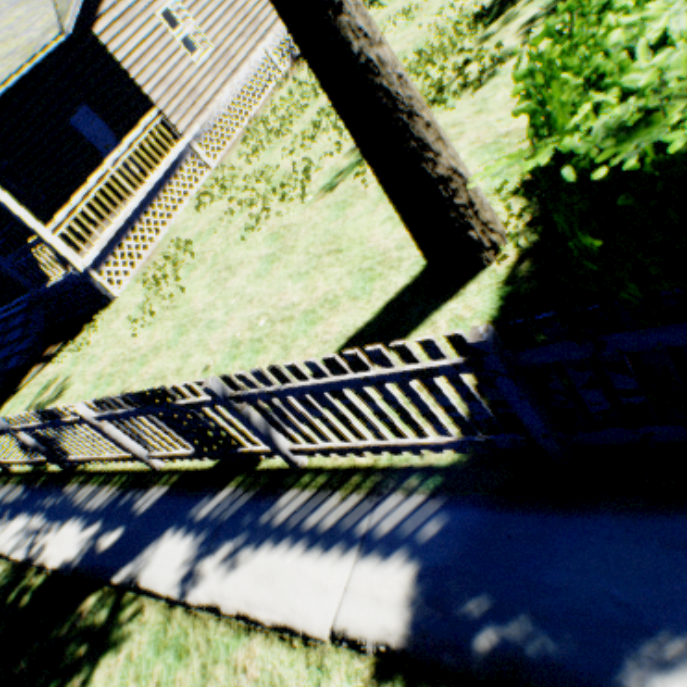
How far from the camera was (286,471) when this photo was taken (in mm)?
5527

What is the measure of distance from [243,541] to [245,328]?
3.82 metres

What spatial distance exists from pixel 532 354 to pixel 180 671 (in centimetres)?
370

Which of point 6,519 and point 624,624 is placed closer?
point 624,624

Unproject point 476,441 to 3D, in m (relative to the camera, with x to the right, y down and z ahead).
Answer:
(0.93, 0.70, 4.16)

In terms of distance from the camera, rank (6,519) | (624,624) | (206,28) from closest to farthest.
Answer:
1. (624,624)
2. (6,519)
3. (206,28)

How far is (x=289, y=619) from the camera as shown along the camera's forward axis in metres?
4.28

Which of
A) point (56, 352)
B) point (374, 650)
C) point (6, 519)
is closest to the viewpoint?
point (374, 650)

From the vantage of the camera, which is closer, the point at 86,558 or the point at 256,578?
the point at 256,578

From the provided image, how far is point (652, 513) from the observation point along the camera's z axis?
331 centimetres

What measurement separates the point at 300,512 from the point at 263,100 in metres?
16.3

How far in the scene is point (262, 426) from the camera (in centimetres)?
521

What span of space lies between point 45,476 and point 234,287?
4187mm

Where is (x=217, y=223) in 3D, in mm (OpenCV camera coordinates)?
(-2723, -2539, 12834)

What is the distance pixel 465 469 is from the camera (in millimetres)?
4307

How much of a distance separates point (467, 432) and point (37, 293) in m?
13.5

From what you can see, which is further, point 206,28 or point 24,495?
point 206,28

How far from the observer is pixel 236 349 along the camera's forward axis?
815 centimetres

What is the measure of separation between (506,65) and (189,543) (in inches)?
311

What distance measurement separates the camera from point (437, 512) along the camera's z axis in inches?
164

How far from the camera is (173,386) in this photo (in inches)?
208

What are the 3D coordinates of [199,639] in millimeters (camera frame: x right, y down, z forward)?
(-1187, 2440, 4665)

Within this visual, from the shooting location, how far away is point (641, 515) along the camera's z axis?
11.0ft
